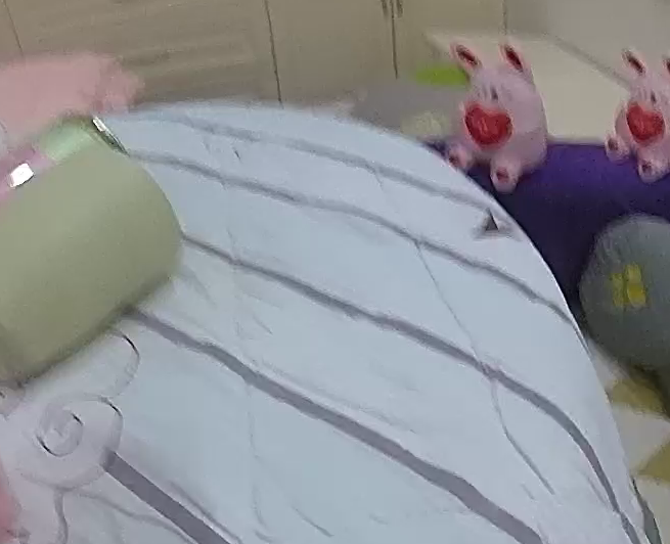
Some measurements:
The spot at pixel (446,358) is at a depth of 26.2 centimetres.
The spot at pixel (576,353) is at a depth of 27.8 centimetres.
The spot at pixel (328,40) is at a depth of 201.3 centimetres.
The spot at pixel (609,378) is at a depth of 72.0 centimetres.
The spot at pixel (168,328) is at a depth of 28.2 centimetres.
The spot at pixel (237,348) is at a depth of 27.0 centimetres.
